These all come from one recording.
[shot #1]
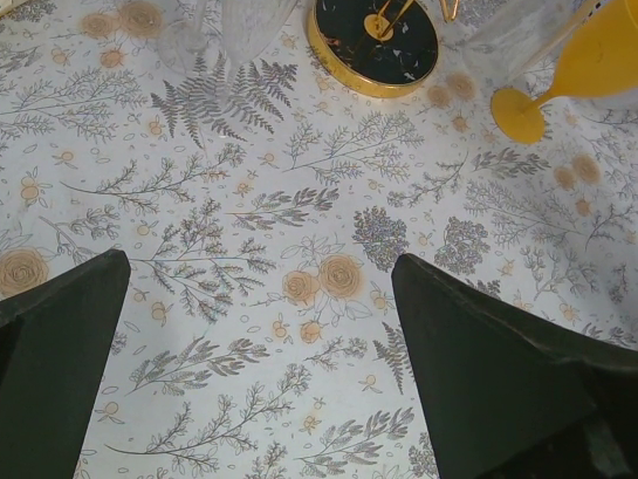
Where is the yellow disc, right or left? Right
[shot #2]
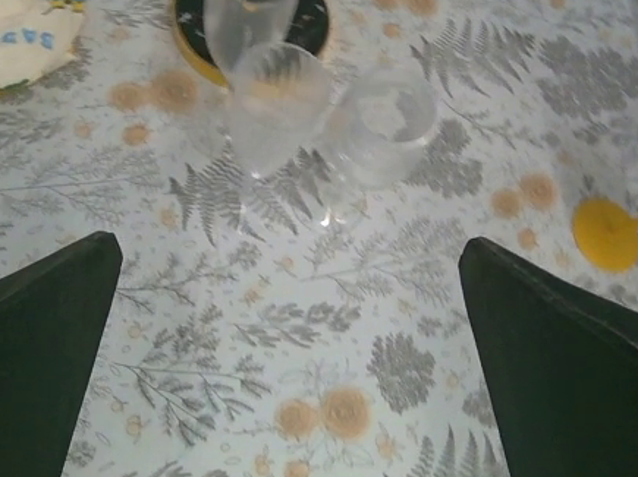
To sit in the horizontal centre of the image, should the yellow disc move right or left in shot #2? Left
